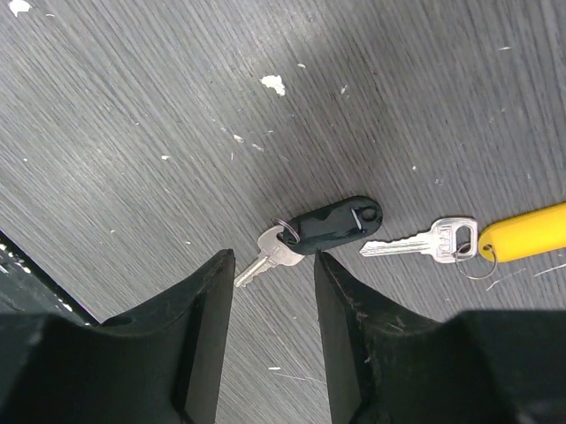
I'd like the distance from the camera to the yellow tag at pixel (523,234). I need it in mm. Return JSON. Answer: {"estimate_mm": 150}
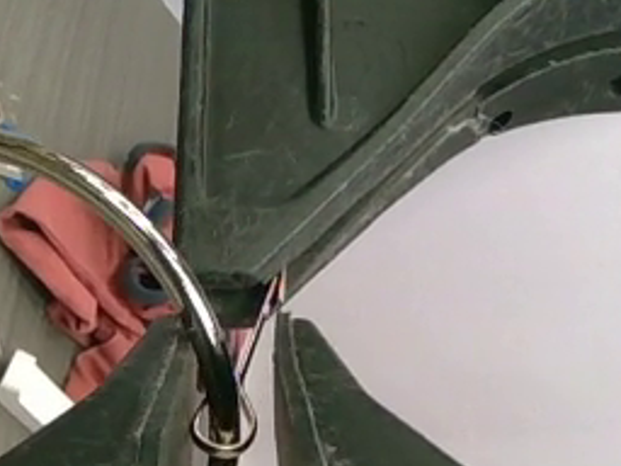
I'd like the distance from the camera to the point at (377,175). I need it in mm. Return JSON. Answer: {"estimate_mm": 158}
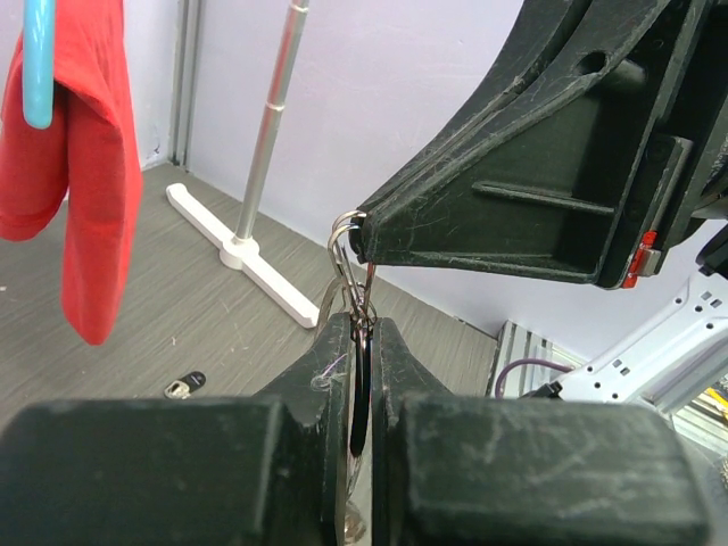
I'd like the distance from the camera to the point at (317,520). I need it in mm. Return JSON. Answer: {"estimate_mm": 62}
